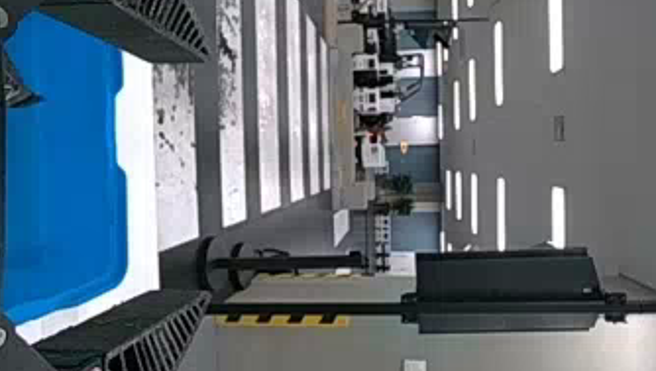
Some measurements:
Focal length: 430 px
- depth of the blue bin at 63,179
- 442 millimetres
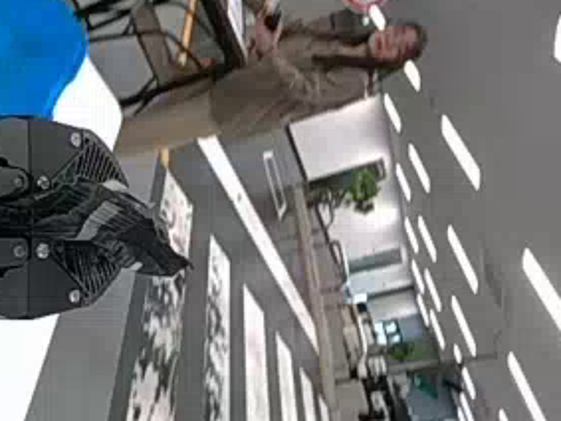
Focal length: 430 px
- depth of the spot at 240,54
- 1371 millimetres
